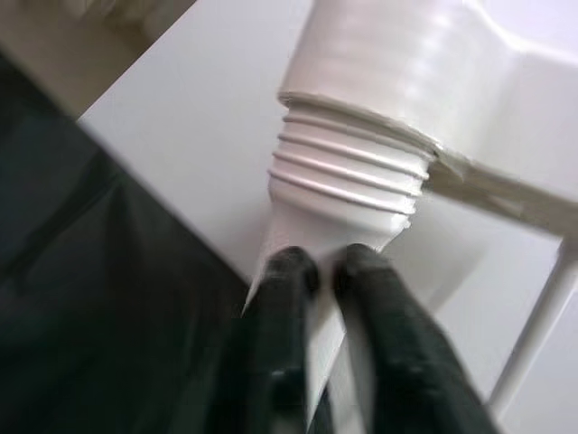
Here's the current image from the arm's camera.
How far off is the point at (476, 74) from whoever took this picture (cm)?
9.5 cm
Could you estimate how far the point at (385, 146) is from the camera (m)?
0.090 m
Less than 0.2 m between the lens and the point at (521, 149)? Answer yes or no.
yes
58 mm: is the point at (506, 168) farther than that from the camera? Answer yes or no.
yes
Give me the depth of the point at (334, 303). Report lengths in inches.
4.2 in
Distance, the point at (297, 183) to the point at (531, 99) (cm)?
7.2 cm
